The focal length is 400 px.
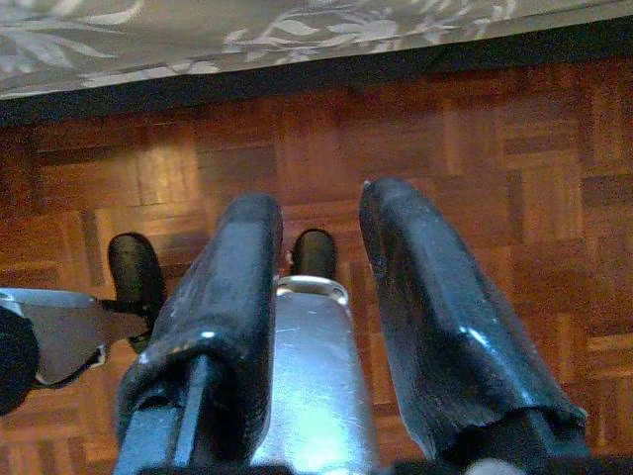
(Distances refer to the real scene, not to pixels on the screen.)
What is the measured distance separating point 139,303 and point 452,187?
21.14 inches

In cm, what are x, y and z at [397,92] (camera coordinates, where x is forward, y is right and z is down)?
(65.3, 14.2, -23.4)

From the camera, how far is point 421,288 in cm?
6.1

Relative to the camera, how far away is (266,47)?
1.413 feet

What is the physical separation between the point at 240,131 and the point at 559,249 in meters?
0.59

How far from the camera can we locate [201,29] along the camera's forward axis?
374 millimetres

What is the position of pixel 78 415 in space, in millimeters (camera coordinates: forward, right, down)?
(707, -419, 327)

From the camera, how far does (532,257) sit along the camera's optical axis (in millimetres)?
688

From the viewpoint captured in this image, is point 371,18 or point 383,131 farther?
point 383,131

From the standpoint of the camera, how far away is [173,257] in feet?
2.25

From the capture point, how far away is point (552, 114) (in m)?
0.66

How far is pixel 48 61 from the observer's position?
0.39 metres

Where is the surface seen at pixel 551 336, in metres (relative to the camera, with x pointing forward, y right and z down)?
(0.699, 0.431, 0.186)

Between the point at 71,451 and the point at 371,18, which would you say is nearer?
the point at 371,18

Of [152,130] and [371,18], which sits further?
[152,130]

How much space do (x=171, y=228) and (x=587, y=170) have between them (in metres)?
0.73

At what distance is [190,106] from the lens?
654 mm

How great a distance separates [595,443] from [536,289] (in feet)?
1.02

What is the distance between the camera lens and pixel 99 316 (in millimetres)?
445

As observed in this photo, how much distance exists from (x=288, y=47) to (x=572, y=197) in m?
0.55

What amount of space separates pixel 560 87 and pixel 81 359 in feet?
2.60
